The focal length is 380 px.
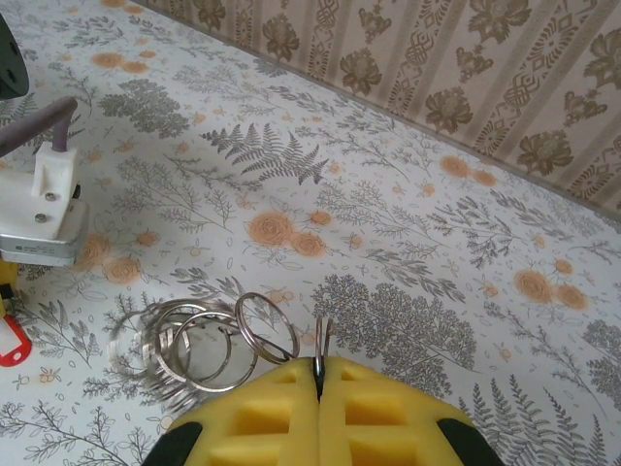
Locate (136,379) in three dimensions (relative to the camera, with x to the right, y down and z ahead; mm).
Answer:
(-134, 111, 285)

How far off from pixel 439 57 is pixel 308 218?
29.2cm

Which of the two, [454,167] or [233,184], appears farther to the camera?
[454,167]

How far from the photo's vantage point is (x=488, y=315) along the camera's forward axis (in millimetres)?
367

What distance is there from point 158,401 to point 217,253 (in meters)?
0.137

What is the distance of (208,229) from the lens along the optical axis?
14.89 inches

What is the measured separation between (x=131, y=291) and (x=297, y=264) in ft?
0.492

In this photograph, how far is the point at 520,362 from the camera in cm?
34.2

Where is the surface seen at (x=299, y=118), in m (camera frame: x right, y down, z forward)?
(-0.019, -0.153, 0.509)

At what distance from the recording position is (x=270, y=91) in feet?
1.762

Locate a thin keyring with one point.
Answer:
[318, 339]

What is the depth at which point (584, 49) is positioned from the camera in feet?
1.372

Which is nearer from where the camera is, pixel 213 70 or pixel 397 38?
pixel 397 38

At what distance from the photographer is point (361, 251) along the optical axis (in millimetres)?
391

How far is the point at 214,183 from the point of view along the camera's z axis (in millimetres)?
417

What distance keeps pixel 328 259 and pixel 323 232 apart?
34 millimetres

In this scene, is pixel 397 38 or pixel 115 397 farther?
pixel 397 38

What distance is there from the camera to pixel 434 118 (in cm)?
55.7
